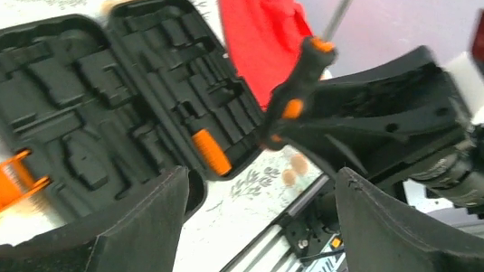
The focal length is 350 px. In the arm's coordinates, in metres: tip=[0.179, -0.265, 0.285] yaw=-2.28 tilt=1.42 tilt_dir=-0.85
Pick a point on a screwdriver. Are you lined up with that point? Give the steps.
Screwdriver: pixel (289, 98)
Going straight down, the gripper lands at: (68, 251)
Offset right in the picture ≈ 0.054 m
Offset up in the picture ≈ 0.078 m
Picture right, in the arm's axes = (cos(yaw), sin(yaw)) = (cos(-2.28), sin(-2.28)) = (-0.651, -0.759)
Picture up, in the arm's axes = (-sin(yaw), cos(yaw)) = (0.759, -0.651)
Move = offset right × picture right + offset up × picture up = 0.054 × (-0.651, -0.759) + 0.078 × (0.759, -0.651) = (0.024, -0.092) m
Target = tip + move = (0.179, -0.265) + (0.024, -0.092) = (0.203, -0.357) m
Distance to move = √(0.024² + (-0.092)²) = 0.095 m
Lined up (within 0.02 m)? 0.095 ≥ 0.02, so no
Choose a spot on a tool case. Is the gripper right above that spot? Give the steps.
Tool case: pixel (107, 107)
Going straight down, the gripper lands at: (68, 251)
Offset right in the picture ≈ 0.000 m
Offset up in the picture ≈ 0.153 m
Picture right, in the arm's axes = (cos(yaw), sin(yaw)) = (cos(-2.28), sin(-2.28)) = (-0.651, -0.759)
Picture up, in the arm's axes = (-sin(yaw), cos(yaw)) = (0.759, -0.651)
Move = offset right × picture right + offset up × picture up = 0.000 × (-0.651, -0.759) + 0.153 × (0.759, -0.651) = (0.116, -0.100) m
Target = tip + move = (0.179, -0.265) + (0.116, -0.100) = (0.295, -0.365) m
Distance to move = √(0.116² + (-0.100)²) = 0.153 m
Lined up (within 0.02 m)? 0.153 ≥ 0.02, so no
